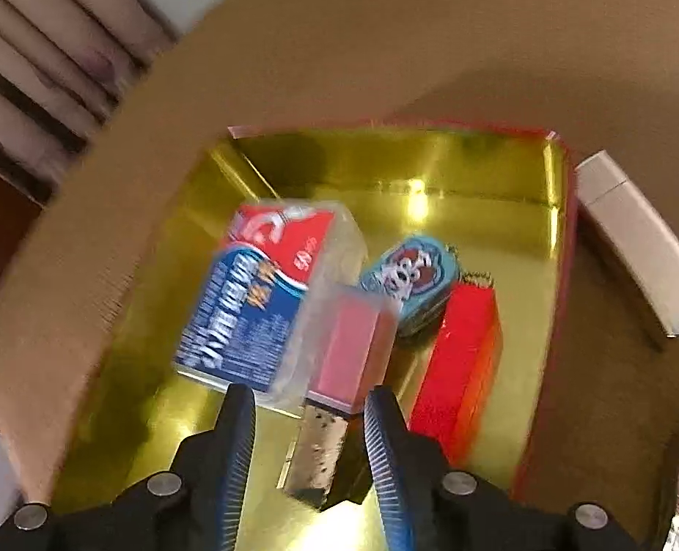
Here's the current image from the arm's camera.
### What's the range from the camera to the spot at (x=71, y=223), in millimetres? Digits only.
420

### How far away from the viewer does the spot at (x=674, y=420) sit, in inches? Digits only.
5.0

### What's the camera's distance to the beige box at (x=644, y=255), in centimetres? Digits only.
14.4

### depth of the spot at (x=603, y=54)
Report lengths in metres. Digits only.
0.218

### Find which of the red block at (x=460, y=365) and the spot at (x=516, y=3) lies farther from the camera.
spot at (x=516, y=3)

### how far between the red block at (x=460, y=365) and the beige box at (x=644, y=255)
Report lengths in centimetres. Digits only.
8.5

